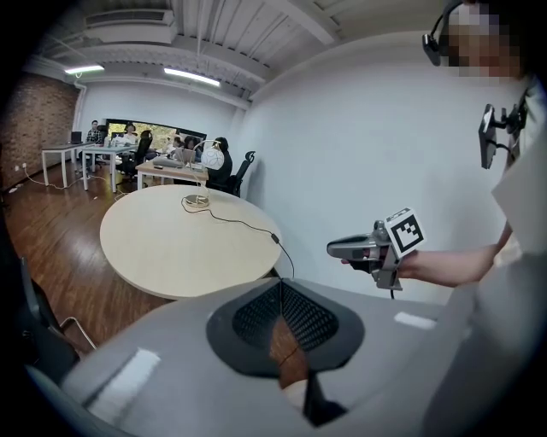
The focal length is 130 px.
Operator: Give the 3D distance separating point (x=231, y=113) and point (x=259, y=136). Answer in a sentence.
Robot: Point (x=231, y=113) and point (x=259, y=136) sit about 86.8 inches from each other.
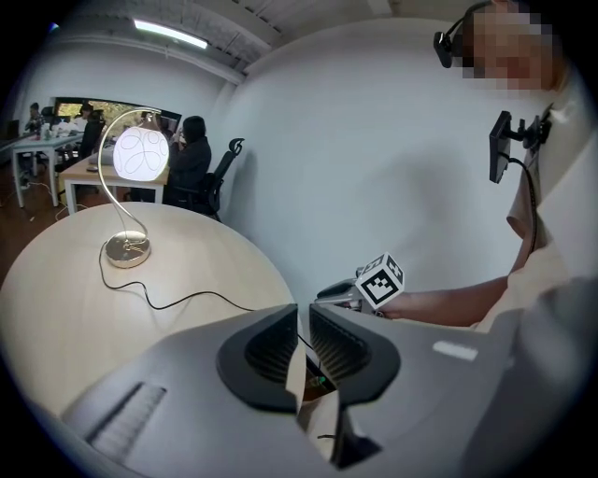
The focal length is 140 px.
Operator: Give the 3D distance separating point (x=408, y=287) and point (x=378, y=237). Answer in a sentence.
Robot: Point (x=408, y=287) and point (x=378, y=237) sit about 10.2 inches from each other.
